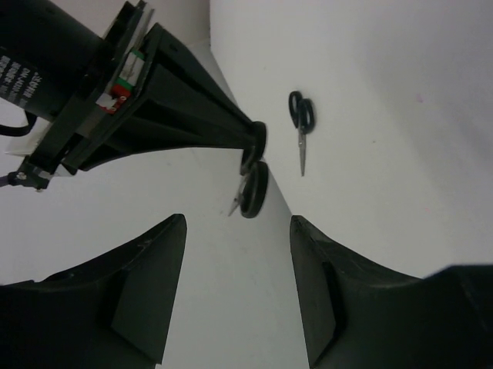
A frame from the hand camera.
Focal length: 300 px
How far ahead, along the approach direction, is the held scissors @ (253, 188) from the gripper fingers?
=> Something like 1.3 in.
